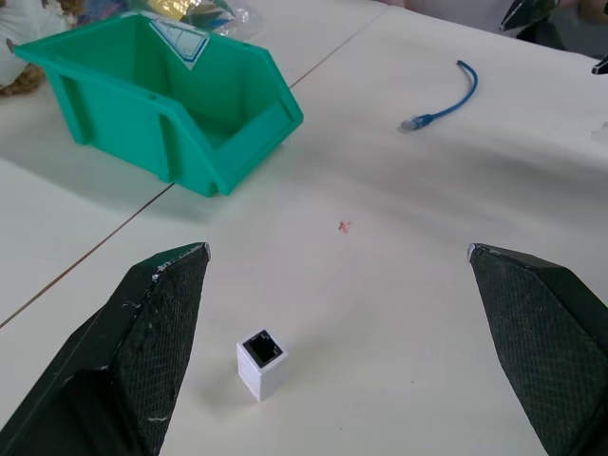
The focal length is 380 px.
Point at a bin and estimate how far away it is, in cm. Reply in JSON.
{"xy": [161, 105], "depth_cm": 23.4}
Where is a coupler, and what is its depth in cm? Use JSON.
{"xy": [261, 363], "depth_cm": 17.9}
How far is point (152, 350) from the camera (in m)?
0.067
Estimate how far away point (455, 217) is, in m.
0.300
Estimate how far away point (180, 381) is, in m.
0.081
